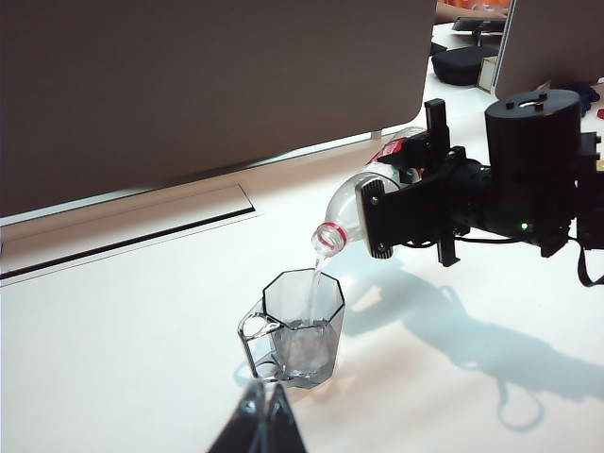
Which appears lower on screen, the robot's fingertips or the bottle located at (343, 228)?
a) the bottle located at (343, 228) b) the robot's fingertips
b
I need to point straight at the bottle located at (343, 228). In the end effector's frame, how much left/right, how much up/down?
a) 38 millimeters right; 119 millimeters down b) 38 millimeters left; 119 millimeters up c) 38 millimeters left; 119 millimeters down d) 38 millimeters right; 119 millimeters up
a
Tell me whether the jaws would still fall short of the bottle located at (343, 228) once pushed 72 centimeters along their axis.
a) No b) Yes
a
